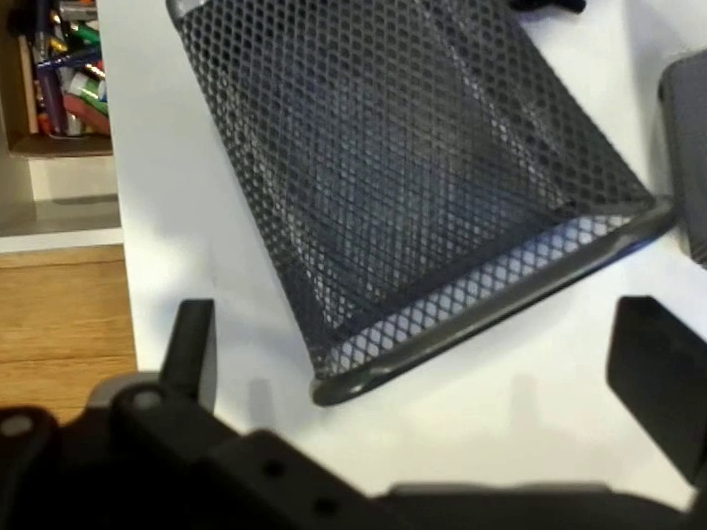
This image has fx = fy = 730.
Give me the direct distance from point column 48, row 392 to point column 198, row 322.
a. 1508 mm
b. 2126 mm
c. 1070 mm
c. 1070 mm
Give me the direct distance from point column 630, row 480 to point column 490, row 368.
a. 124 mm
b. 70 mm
b. 70 mm
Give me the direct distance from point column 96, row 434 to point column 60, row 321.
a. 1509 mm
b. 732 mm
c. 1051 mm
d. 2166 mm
c. 1051 mm
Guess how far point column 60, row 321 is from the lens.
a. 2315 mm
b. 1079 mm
b. 1079 mm
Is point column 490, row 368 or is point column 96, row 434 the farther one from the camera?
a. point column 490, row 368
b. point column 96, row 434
a. point column 490, row 368
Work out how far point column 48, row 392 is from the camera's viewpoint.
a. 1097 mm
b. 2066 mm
a. 1097 mm
